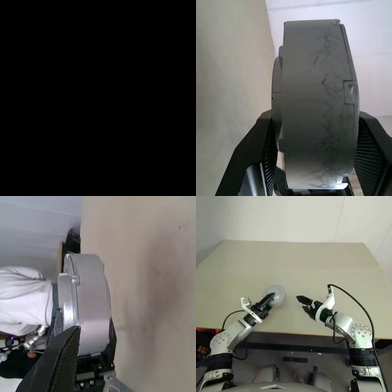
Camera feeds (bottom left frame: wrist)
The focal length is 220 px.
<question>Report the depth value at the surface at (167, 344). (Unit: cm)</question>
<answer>21.6 cm</answer>
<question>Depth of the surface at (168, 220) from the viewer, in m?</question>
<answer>0.221 m</answer>
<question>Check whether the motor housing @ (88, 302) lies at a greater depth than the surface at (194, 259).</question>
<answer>no</answer>
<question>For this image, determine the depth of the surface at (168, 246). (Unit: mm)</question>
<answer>220 mm</answer>
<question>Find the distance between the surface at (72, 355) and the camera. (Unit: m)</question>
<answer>0.088 m</answer>
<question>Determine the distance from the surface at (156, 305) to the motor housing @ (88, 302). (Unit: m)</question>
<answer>0.118 m</answer>
